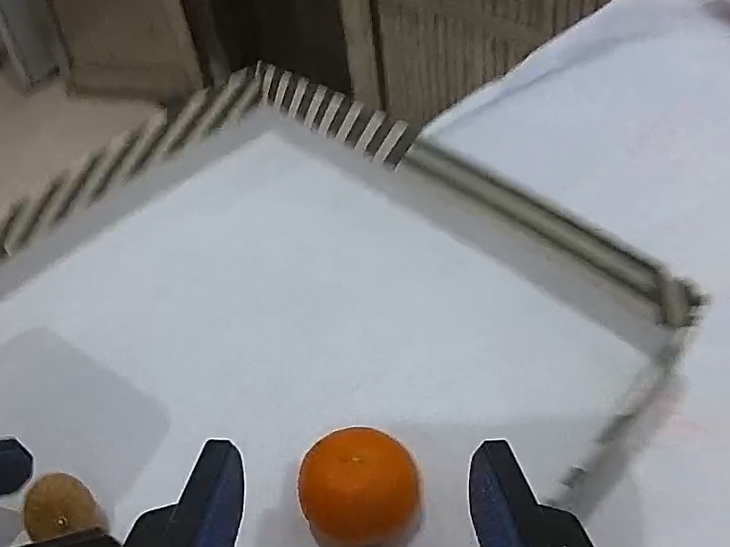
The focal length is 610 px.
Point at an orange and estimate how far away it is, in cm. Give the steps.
Location: (359, 491)
Opposite edges: (300, 506), (421, 481)
Apparent span = √((421 - 300)² + (506 - 481)²) = 124 px
Physical span ≈ 3.1 cm
Distance from the camera = focal length · physical span / apparent span = 610 · 3.1 / 124 = 15.2 cm
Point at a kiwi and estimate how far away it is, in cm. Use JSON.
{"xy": [60, 505], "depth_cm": 15.6}
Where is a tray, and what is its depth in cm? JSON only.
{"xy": [550, 207], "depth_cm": 18.4}
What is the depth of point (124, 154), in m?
0.251
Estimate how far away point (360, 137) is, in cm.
24.2
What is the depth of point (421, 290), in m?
0.215
